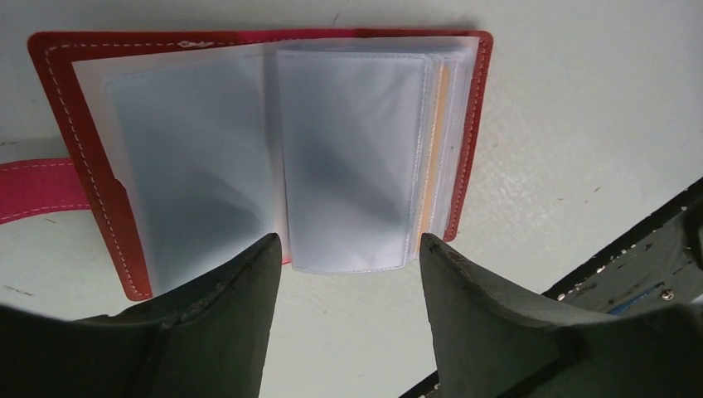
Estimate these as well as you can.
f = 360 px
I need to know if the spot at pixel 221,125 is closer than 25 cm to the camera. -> Yes
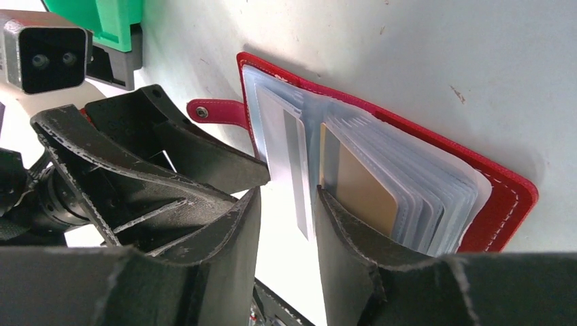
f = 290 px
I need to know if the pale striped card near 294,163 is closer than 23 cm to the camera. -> Yes
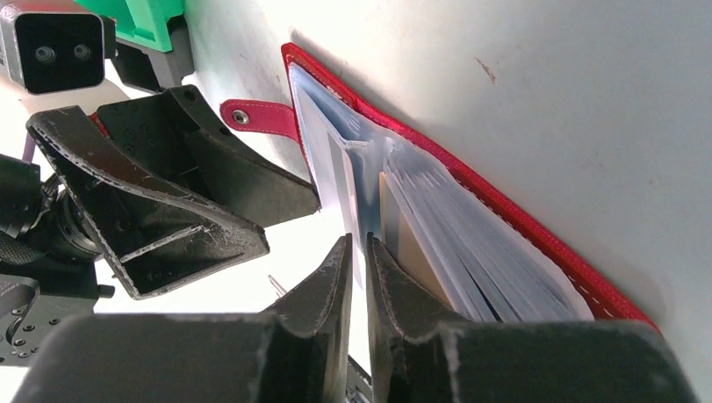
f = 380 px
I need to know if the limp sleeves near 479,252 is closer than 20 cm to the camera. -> Yes
